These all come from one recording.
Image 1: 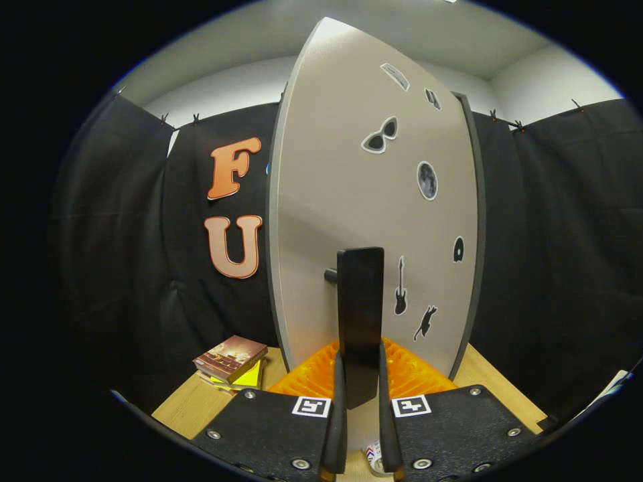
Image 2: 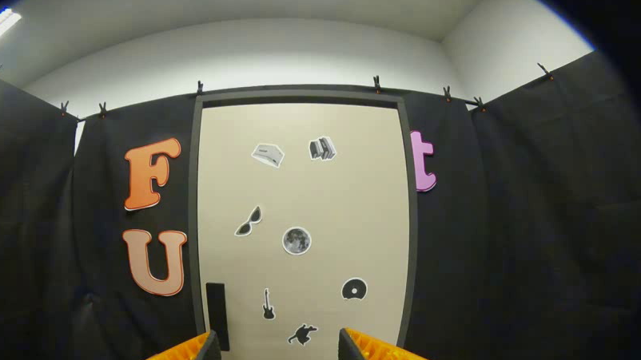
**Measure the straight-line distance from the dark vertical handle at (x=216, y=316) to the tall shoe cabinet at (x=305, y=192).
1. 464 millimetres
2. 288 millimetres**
2

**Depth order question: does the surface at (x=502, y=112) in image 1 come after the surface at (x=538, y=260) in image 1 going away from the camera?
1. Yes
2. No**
1

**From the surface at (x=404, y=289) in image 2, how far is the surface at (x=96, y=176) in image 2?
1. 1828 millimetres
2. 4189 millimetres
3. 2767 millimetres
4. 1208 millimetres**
4

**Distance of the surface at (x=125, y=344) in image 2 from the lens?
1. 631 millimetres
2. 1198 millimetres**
1

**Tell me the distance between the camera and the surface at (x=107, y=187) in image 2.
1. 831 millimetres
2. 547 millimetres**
1

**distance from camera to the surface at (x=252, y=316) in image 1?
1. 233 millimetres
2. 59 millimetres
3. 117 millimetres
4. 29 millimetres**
1

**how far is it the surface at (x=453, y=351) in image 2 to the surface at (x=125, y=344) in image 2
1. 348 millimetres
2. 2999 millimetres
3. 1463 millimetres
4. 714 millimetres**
3

